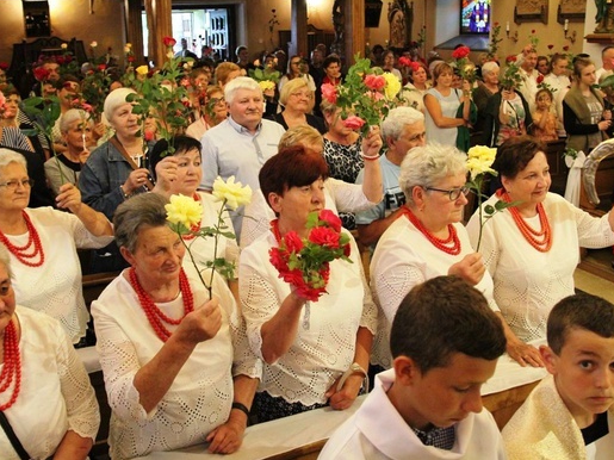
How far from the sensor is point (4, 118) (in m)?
4.93

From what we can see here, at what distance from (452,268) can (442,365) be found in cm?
102

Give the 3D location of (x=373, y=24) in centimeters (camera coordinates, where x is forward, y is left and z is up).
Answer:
(1560, -139, 428)

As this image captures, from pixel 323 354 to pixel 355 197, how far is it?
3.24 ft

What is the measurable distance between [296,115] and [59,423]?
2.82 metres

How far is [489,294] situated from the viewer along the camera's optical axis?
265 centimetres

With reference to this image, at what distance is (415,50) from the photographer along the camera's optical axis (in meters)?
13.3

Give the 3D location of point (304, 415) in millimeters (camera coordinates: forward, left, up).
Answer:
(2359, 8, -585)

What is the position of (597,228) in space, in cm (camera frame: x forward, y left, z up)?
(306, -118, 1)

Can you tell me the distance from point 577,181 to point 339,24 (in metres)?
8.90

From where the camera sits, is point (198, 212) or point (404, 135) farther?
point (404, 135)

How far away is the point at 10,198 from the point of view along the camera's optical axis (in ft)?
8.85

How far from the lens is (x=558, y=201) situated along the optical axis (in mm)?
3047

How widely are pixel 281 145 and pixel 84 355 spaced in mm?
1186

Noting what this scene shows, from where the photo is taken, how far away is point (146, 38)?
52.4ft

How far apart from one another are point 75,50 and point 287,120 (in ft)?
38.7

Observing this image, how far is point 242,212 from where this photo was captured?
3664 millimetres

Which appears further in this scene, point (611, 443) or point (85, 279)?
point (85, 279)

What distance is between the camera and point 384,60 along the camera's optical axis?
11709 millimetres

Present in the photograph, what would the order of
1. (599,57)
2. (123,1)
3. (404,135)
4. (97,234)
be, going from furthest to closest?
1. (123,1)
2. (599,57)
3. (404,135)
4. (97,234)

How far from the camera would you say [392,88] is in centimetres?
359

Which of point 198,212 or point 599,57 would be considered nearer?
point 198,212

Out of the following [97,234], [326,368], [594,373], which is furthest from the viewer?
[97,234]
